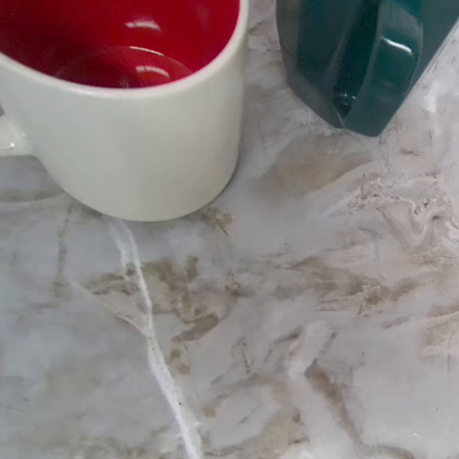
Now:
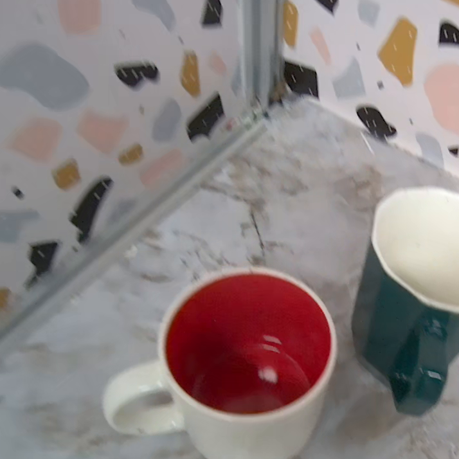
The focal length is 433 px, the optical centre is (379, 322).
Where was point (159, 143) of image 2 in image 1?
out of view
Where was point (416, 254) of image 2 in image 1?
out of view
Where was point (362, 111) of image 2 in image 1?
out of view
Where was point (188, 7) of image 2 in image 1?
out of view
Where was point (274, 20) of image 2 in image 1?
out of view
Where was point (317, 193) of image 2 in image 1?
out of view
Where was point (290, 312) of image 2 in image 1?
out of view
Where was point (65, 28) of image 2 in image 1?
out of view
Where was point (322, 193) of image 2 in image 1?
out of view
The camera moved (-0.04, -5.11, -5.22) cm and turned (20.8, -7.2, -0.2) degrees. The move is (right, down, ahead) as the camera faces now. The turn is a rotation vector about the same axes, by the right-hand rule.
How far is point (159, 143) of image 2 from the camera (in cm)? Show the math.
In image 1: out of view, so can't triangulate
Estimated depth ~ 39.5 cm
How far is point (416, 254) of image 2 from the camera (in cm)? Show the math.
In image 1: out of view, so can't triangulate
Estimated depth ~ 28.1 cm
